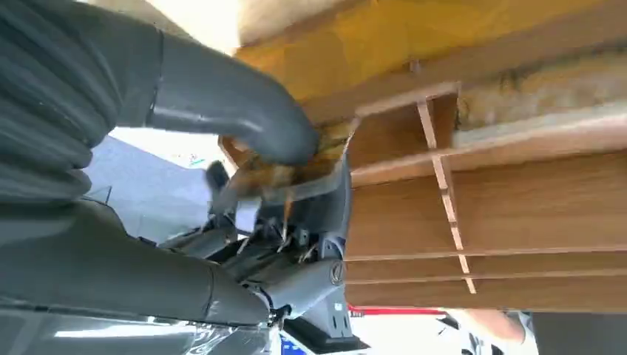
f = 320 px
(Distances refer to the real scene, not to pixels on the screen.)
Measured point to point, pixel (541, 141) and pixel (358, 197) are 11 cm apart.
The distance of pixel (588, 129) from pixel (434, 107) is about 8 cm.
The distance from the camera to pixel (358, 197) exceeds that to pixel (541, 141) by 6 cm.
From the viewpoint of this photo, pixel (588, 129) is 15 cm away.
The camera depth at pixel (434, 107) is 14 cm.
